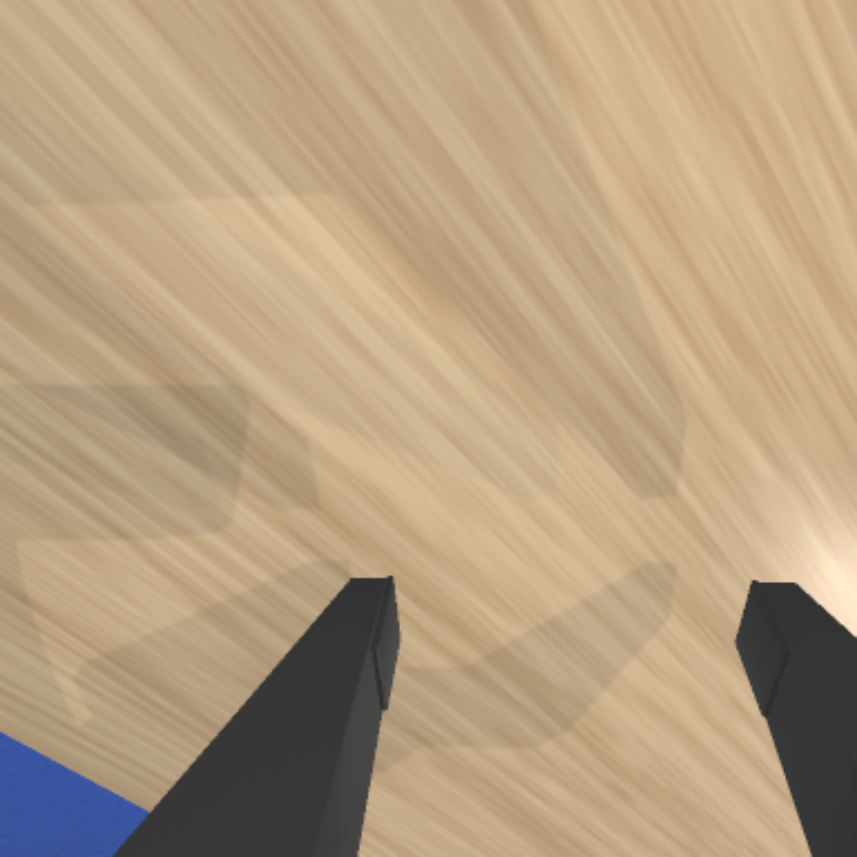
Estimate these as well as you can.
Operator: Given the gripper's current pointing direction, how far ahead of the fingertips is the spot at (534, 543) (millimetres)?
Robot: 16 mm
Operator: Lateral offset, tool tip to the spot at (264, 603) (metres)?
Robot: 0.058 m to the left
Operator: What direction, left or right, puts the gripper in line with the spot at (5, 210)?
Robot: Left
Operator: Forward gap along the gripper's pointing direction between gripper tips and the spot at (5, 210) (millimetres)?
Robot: 15 mm
